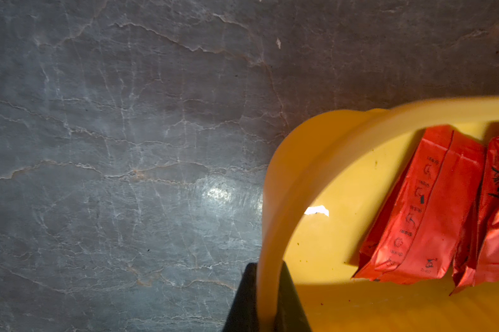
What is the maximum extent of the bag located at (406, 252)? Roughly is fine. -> 0.10 m
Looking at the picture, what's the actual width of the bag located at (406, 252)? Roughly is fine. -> 0.05 m
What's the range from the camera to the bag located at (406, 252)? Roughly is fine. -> 0.13 m
